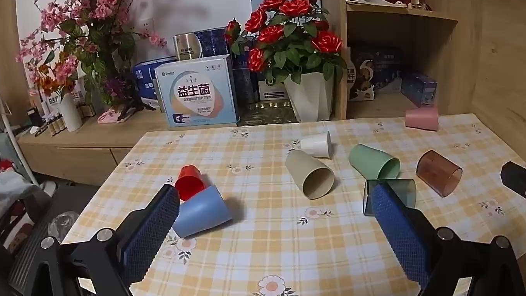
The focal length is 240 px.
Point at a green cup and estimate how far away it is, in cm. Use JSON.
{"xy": [373, 163], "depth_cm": 44.0}
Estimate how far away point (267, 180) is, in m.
0.514
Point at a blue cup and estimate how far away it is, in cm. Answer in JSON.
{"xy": [205, 210], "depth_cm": 36.8}
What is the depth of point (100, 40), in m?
0.797
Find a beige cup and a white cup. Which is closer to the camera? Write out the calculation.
Beige cup: at (302, 172), depth ≈ 44.0 cm
White cup: at (317, 146), depth ≈ 54.1 cm
Depths: 44.0 < 54.1
Closer: beige cup
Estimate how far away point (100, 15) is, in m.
0.711
